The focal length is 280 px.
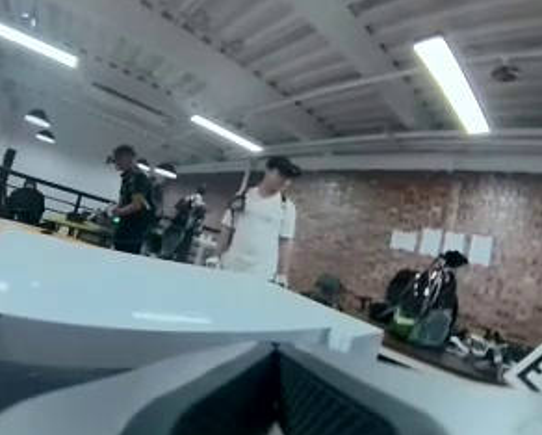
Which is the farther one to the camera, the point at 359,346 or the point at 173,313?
the point at 359,346

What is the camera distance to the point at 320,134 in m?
3.880

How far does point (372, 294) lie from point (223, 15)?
3283 millimetres

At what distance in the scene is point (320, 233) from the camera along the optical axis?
3871 mm

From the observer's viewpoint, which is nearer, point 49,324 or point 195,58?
point 49,324

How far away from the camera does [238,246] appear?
1763 mm

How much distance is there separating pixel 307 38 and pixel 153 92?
8.879 ft

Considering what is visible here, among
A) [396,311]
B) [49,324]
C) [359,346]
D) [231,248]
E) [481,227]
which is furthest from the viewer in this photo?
[481,227]

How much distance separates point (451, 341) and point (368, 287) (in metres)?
2.084

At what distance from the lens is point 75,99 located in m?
3.717

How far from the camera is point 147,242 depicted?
2.459 metres

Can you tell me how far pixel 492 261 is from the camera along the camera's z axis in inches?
90.19

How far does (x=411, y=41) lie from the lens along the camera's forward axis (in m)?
1.931

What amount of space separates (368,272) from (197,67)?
2.975 metres

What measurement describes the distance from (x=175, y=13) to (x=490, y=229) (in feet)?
12.228

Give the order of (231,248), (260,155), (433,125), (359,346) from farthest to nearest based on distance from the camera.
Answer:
(260,155)
(433,125)
(231,248)
(359,346)

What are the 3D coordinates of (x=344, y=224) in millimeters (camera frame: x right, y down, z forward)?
(972, 87, 3641)

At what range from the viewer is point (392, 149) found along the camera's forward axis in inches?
127.73

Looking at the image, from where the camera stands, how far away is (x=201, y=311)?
0.237 metres

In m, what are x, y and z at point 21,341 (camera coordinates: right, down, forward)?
(-0.139, 0.070, 0.117)

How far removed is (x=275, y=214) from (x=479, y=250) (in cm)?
216.8

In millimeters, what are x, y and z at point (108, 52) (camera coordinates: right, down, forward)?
(-2163, -2193, 3075)

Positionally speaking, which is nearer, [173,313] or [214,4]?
[173,313]
